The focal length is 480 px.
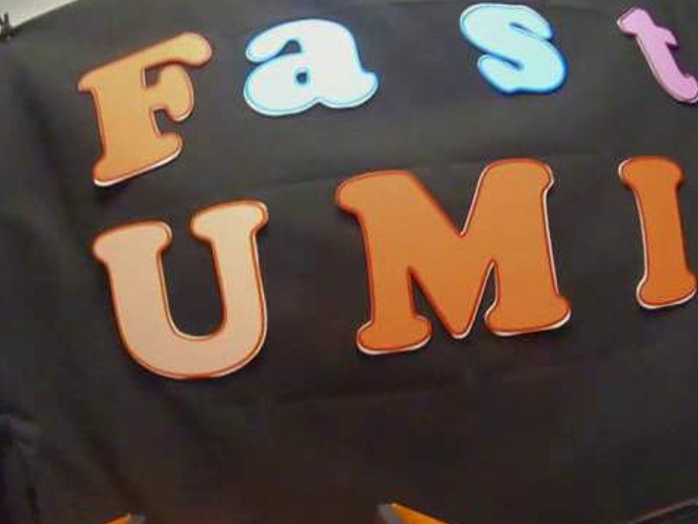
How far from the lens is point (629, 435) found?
0.767m

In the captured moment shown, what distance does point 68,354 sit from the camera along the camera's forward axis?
825mm

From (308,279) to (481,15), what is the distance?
0.758 metres

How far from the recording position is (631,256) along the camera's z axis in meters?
0.798

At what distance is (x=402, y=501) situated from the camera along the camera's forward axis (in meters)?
0.776

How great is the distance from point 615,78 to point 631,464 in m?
0.894

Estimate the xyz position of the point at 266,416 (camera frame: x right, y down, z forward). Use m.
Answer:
(-0.142, 0.312, 0.802)

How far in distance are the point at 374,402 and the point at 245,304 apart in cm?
29.8

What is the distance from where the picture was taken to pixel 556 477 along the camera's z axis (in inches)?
30.08

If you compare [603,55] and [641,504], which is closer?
[641,504]

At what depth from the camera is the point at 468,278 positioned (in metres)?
0.799

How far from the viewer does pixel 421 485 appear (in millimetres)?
777

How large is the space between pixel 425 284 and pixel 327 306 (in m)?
0.172

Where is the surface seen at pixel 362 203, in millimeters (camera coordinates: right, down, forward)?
(26, -116, 823)

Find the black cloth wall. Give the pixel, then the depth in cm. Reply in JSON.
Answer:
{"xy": [333, 427], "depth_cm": 79.4}

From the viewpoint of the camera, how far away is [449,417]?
2.570ft
